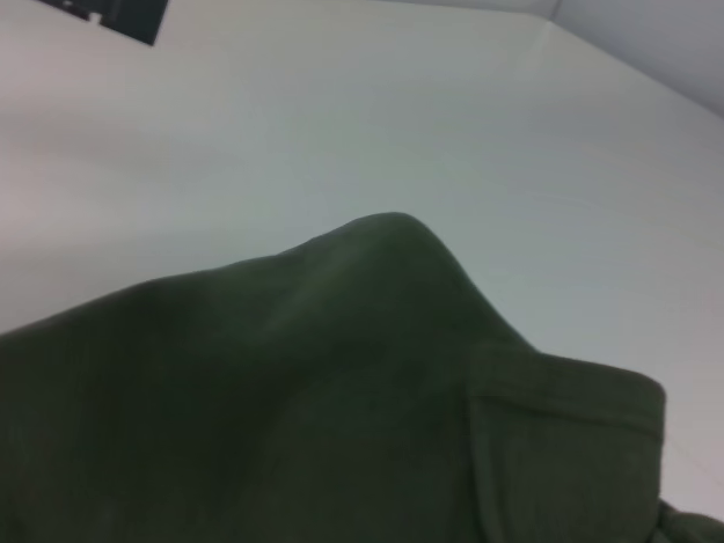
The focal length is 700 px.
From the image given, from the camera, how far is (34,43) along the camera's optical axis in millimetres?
514

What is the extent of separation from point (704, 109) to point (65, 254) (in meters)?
0.825

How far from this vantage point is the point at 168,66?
54.9 centimetres

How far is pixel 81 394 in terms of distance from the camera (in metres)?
0.262

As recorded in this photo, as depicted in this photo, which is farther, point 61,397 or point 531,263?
point 531,263

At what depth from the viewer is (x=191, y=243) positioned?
36.0 centimetres

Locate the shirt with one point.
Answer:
(314, 412)

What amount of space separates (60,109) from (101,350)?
0.228 metres

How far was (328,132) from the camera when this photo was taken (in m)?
0.526

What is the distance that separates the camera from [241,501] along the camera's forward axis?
244 mm

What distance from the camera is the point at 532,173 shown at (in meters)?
0.569

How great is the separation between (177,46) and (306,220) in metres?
0.264

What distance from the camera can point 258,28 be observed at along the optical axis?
0.680m

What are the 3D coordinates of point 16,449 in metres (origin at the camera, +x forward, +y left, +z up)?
(0.237, 0.115, -0.060)

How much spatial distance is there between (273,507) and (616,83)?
785 millimetres

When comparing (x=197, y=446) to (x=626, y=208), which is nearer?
(x=197, y=446)

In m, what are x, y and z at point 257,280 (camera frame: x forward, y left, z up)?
(0.343, 0.051, -0.005)

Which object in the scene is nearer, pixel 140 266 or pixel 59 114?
pixel 140 266
